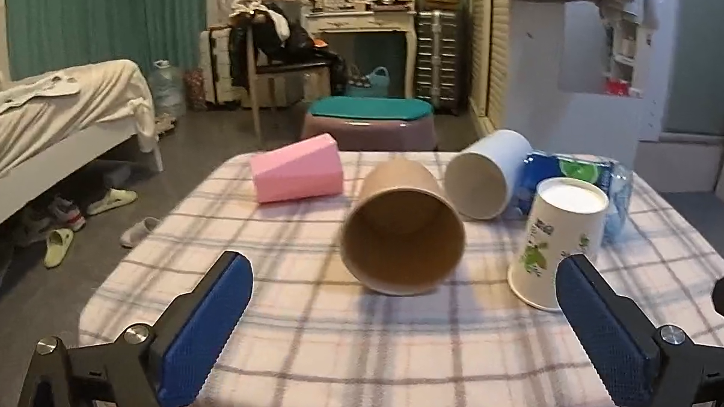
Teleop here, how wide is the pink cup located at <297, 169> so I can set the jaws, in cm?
6 centimetres

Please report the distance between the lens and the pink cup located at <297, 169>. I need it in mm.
380 millimetres

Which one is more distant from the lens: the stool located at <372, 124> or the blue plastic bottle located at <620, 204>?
the stool

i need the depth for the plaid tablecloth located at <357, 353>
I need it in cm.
21 centimetres

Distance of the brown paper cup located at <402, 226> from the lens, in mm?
328 millimetres

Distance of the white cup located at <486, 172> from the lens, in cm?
35 centimetres

